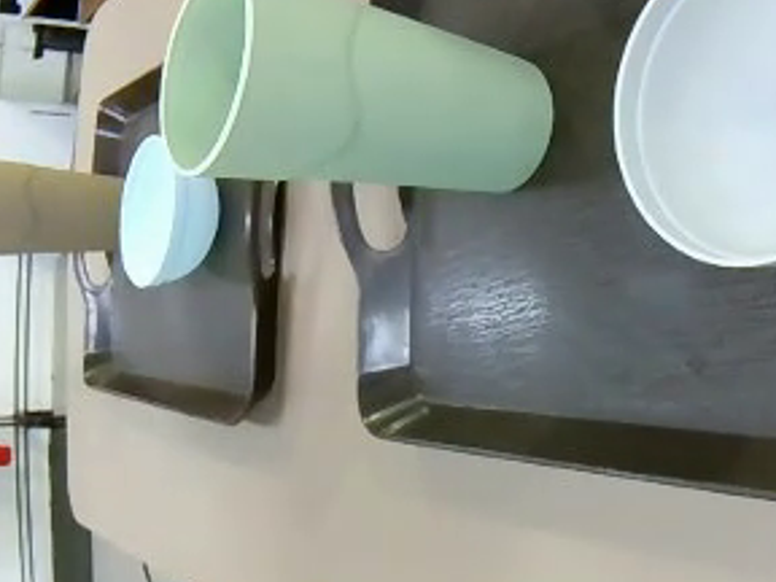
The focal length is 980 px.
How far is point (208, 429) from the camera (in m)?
0.74
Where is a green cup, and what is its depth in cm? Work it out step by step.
Pixel: (381, 92)
Edges: (331, 182), (383, 11)
Apparent size = sqrt((383 - 331)^2 + (182 - 11)^2) = 179 px
Physical size: about 7.2 cm
Depth = focal length * physical size / apparent size = 980 * 7.2 / 179 = 39.4 cm
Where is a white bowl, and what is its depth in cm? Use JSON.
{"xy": [769, 92], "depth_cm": 33.4}
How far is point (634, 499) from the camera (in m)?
0.41
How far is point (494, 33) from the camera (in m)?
0.47
